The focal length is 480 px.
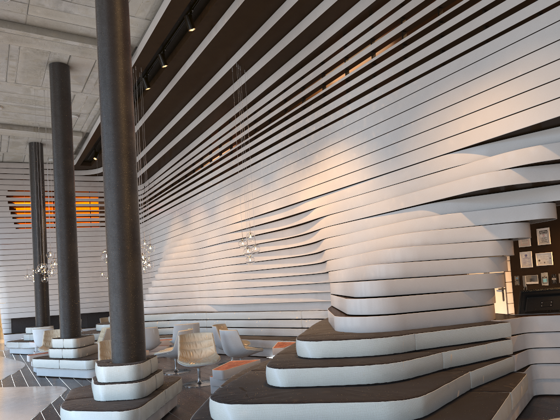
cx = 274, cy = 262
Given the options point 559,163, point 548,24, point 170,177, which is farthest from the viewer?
point 170,177

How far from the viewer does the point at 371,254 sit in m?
6.03

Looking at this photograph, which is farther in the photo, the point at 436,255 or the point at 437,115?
the point at 437,115

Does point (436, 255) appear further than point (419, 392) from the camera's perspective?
Yes

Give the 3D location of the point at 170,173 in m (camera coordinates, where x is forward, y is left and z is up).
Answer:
(14.61, 3.14, 2.70)

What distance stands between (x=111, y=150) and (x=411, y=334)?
3755 millimetres

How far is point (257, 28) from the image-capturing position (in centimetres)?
808

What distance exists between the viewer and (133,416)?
15.2ft

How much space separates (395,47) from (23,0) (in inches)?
228

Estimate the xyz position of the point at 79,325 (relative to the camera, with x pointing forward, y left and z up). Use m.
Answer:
(9.18, 3.72, -1.20)

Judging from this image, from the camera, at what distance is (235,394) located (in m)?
4.09

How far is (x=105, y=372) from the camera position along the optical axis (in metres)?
5.08

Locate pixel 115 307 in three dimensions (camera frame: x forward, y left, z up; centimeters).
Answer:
(529, 175, -50)

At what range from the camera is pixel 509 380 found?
4728 mm

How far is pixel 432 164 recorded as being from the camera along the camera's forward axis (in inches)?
232

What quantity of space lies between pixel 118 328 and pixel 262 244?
200 inches

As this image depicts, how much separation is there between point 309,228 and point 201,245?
4569 mm

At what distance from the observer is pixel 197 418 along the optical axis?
4063mm

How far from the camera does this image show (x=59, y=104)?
9.24 metres

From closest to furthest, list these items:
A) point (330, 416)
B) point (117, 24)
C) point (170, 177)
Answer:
point (330, 416), point (117, 24), point (170, 177)

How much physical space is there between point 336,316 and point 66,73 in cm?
758

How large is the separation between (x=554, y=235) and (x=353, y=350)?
492cm

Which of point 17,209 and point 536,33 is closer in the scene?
point 536,33
